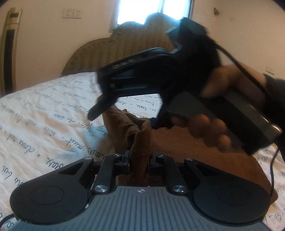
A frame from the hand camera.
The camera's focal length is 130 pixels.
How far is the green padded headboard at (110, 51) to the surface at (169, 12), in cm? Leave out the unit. 98.6
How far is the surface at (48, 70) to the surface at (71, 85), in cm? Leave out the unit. 61.6
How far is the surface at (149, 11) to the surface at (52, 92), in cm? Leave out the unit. 135.1
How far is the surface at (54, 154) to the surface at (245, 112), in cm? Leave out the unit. 27.4
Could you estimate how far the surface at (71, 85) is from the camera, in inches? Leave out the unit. 18.8
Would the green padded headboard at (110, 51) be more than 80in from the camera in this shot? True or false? false
